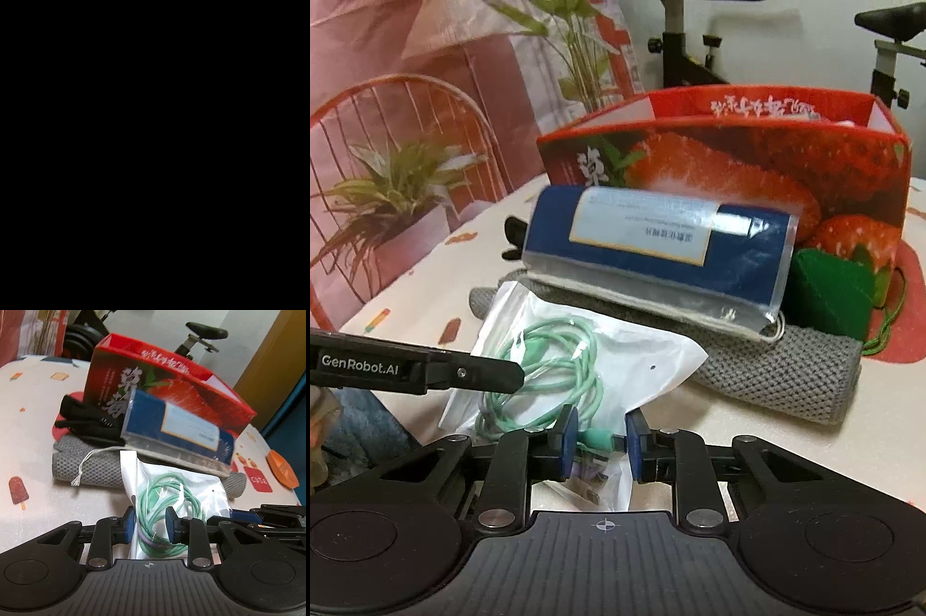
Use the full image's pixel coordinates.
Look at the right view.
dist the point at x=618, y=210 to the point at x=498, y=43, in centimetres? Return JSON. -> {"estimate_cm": 56.7}
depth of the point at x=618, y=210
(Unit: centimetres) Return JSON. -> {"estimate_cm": 20.9}
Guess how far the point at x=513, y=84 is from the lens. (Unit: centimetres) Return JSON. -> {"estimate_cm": 55.4}
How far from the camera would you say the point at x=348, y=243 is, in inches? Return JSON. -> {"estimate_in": 15.6}
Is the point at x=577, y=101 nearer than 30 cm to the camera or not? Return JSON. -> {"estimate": false}
